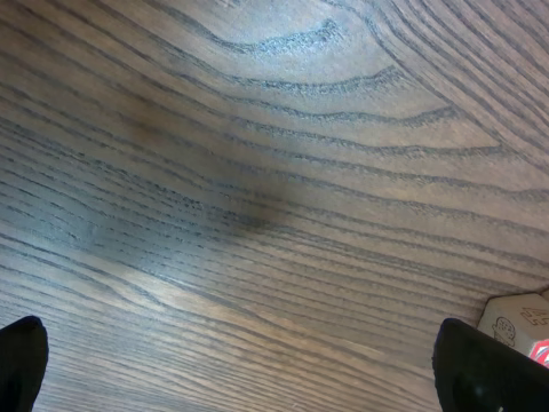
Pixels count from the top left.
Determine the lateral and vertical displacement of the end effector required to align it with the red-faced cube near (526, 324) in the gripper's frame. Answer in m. 0.146 meters right / 0.061 meters down
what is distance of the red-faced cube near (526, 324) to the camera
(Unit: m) approximately 0.183 meters
